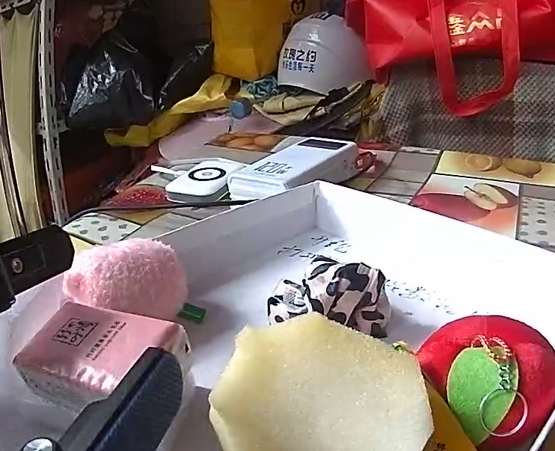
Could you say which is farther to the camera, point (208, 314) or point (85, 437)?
point (208, 314)

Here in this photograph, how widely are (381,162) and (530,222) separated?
0.211m

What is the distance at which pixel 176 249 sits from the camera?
0.309 meters

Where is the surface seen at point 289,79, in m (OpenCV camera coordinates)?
(0.016, -0.279, 0.858)

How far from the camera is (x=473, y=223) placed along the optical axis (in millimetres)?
377

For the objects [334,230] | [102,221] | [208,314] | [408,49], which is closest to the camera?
[208,314]

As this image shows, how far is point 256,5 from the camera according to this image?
2.704ft

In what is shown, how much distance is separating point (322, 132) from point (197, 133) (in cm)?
28.6

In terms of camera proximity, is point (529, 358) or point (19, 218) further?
point (19, 218)

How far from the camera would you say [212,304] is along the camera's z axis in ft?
0.977

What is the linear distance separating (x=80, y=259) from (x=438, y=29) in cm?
56.3

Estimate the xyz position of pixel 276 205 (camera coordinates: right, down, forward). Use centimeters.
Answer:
(-0.1, -1.6, 35.9)

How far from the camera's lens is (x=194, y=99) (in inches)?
35.56

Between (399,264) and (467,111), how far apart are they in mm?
400

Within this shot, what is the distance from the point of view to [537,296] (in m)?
0.242

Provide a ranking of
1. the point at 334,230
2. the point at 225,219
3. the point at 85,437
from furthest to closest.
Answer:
1. the point at 334,230
2. the point at 225,219
3. the point at 85,437

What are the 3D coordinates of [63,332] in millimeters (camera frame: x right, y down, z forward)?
(-100, 48, 192)

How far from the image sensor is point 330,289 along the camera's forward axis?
0.768 feet

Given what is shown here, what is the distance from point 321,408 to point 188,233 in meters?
0.207

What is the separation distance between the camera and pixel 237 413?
126mm

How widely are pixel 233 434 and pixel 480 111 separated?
636mm

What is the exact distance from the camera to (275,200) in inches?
14.13

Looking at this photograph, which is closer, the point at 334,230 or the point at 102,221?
the point at 334,230
